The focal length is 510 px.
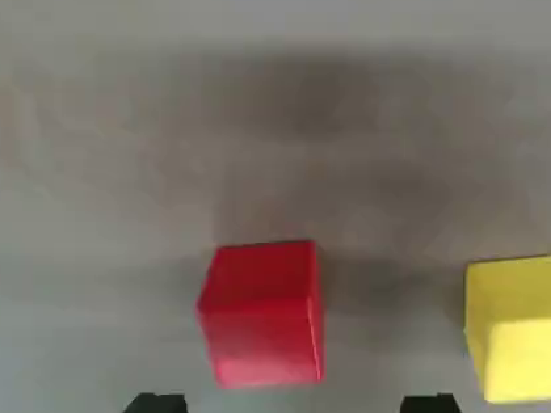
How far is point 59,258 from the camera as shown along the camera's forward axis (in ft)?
0.88

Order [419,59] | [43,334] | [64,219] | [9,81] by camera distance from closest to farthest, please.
[419,59] < [9,81] < [64,219] < [43,334]

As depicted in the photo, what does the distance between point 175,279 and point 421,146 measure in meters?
0.14

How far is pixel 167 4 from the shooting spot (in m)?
0.21

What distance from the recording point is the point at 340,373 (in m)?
0.29

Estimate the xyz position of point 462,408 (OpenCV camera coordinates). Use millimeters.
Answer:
(114, 124, 292)

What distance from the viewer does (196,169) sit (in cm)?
23.8

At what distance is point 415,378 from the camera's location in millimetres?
284

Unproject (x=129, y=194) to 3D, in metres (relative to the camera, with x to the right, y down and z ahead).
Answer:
(-0.068, -0.005, 0.247)

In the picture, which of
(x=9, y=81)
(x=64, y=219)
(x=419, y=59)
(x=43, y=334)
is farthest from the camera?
(x=43, y=334)

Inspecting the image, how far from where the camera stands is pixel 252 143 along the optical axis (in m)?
0.23

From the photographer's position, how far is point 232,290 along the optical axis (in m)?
0.22

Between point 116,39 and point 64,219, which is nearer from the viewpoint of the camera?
point 116,39

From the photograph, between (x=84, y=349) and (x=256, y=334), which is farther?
(x=84, y=349)

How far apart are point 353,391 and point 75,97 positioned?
0.700 ft

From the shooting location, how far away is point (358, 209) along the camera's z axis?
23.8 cm

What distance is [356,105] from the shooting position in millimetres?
217

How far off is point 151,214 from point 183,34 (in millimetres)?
85

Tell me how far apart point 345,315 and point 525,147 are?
0.12 meters

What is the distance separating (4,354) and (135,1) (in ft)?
0.70

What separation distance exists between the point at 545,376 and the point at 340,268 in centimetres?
10.8

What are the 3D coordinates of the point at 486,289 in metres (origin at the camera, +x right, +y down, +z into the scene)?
(0.097, 0.038, 0.223)

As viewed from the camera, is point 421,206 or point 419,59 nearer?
point 419,59
